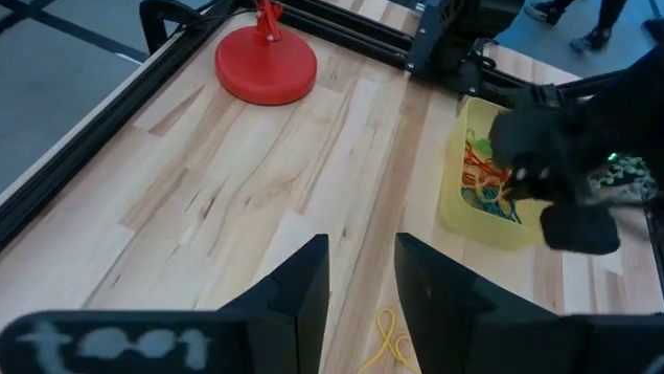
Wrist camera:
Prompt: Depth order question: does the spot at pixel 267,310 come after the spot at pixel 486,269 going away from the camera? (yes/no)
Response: No

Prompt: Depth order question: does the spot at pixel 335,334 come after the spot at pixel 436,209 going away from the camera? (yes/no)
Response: No

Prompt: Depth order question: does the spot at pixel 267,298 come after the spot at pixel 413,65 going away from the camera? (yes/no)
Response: No

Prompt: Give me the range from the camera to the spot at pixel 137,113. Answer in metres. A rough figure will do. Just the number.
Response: 0.43

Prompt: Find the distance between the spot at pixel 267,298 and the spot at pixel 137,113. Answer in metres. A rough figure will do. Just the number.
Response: 0.45

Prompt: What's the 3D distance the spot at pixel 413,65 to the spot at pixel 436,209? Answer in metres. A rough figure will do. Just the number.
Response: 0.25

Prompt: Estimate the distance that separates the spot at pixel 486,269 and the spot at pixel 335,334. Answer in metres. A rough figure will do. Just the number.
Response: 0.20

